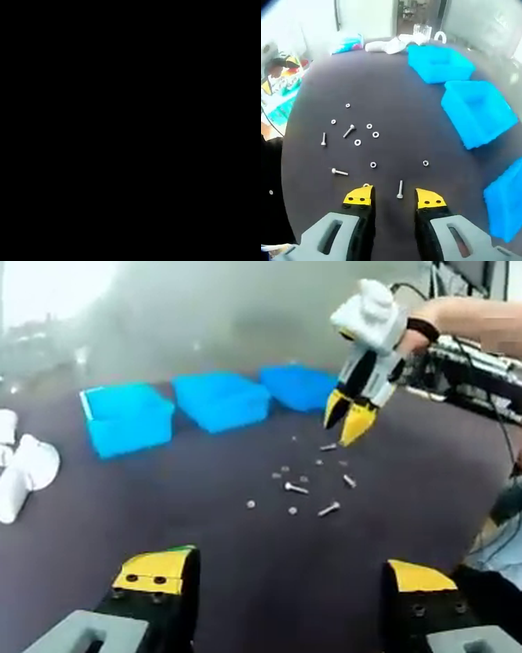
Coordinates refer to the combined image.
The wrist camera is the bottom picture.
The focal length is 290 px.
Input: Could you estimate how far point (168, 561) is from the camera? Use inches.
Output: Looks like 3.7in.
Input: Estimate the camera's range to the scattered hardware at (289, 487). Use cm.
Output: Roughly 32.9cm.
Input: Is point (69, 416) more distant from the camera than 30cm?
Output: yep
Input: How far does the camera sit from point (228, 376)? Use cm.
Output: 56.7cm.
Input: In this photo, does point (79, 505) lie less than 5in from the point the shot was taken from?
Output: nope
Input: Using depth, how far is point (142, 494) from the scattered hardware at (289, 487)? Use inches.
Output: Close to 6.4in.
